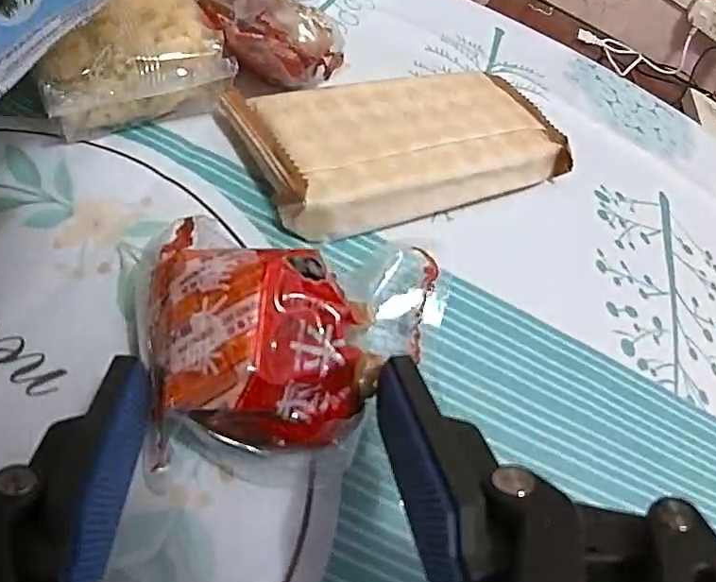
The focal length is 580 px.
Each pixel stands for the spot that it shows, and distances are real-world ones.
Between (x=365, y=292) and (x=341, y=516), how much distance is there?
0.181 feet

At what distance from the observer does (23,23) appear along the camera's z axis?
0.120 meters

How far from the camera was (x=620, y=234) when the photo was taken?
216 mm

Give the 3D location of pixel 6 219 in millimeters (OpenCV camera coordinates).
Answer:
(-102, -19, 145)

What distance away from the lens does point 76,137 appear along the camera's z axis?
0.166 m

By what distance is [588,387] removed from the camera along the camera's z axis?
0.555 feet

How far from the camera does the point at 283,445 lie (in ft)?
0.397

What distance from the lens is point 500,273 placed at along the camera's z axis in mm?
185

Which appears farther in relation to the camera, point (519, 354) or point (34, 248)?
point (519, 354)

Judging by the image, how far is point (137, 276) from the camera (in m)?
0.149

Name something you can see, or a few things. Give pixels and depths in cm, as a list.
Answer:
- red snack bag (250,333): 11.1 cm

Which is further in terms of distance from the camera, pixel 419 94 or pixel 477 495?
pixel 419 94

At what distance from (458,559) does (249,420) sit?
0.054m

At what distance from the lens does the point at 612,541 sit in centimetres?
7.7

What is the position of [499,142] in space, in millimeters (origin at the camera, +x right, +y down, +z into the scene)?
(52, -52, 200)

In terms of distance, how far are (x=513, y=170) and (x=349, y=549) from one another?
13.9 cm

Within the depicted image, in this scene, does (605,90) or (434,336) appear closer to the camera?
(434,336)
